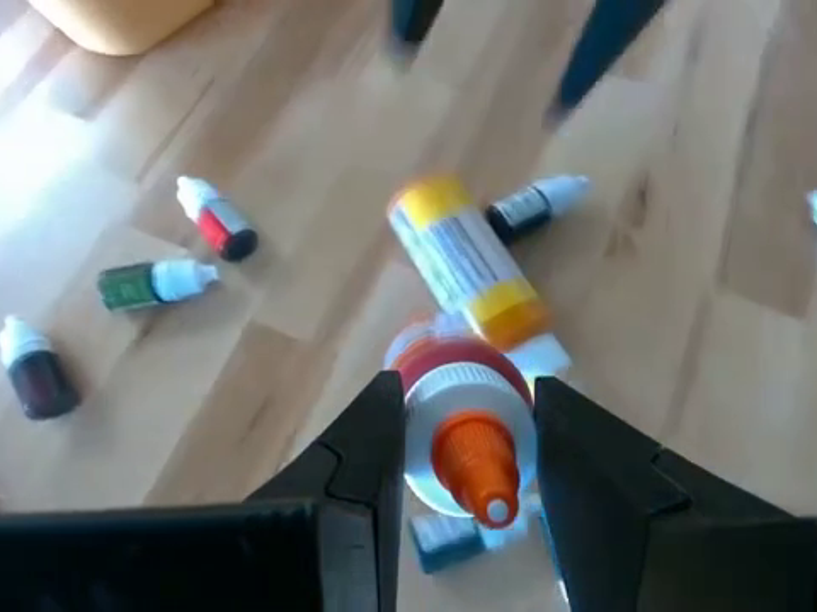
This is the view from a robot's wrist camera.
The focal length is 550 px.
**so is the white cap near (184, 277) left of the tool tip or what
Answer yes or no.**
Yes.

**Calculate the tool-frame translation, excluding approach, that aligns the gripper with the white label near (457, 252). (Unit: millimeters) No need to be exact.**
2 mm left, then 3 mm up.

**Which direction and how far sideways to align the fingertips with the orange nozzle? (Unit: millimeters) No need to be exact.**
4 mm left.

